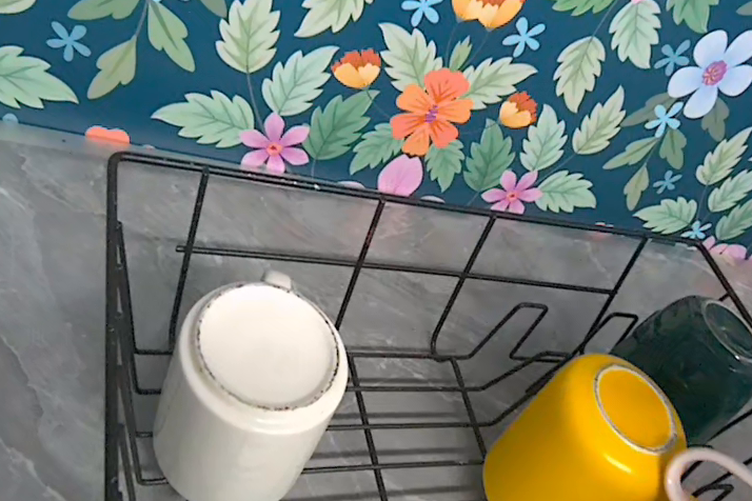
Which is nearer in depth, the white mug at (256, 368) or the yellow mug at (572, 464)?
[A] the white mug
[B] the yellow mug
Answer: A
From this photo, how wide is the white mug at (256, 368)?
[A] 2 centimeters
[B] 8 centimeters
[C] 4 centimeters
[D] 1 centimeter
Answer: B
